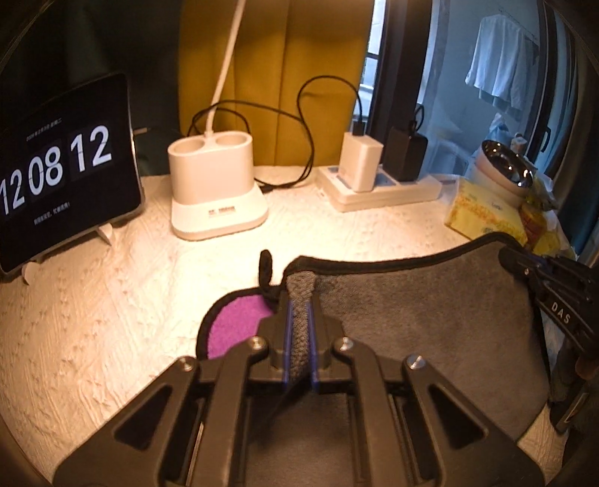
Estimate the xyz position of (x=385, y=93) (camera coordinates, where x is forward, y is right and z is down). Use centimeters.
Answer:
(36.0, 17.6, -29.4)

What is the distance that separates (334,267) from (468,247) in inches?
5.90

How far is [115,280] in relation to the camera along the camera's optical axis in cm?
15.5

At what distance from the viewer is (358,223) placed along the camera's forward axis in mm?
245

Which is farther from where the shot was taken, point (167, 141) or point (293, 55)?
point (167, 141)

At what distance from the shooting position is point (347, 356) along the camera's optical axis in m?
0.072

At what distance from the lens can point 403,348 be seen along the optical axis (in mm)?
132

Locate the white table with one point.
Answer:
(94,300)

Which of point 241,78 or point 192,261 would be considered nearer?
point 192,261

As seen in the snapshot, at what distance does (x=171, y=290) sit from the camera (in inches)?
6.27

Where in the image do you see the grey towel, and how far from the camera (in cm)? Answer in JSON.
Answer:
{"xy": [431, 330], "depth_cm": 14.1}

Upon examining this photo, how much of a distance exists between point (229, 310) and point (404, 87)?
466 millimetres

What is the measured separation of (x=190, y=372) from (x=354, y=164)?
0.237 meters

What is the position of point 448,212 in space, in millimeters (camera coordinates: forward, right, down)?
(253, 200, -39)

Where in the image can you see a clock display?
(56, 169)

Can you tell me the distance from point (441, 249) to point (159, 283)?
0.944 ft

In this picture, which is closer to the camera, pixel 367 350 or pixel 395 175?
pixel 367 350

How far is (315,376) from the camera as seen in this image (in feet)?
0.220

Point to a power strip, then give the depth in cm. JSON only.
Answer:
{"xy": [378, 189], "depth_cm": 25.9}

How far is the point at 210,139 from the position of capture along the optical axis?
0.698 feet

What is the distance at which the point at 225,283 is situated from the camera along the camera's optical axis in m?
0.173
